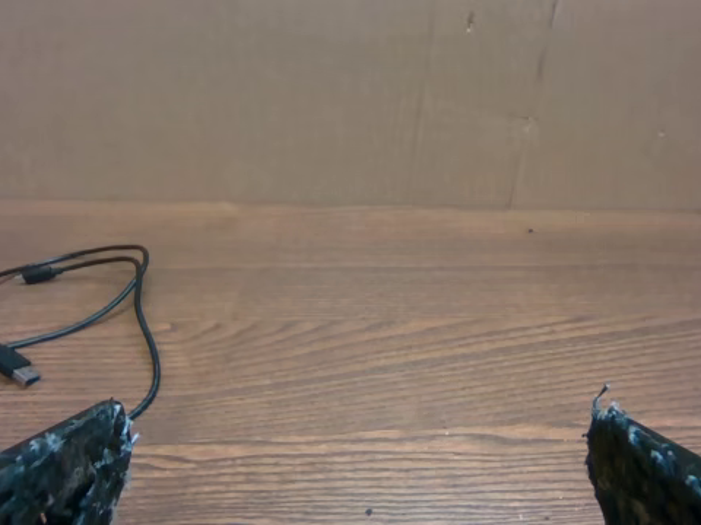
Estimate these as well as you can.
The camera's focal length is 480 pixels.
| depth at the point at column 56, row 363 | 0.34 m. |
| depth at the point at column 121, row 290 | 0.43 m. |
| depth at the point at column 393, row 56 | 0.55 m. |
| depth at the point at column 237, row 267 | 0.47 m. |
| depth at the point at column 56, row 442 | 0.07 m. |
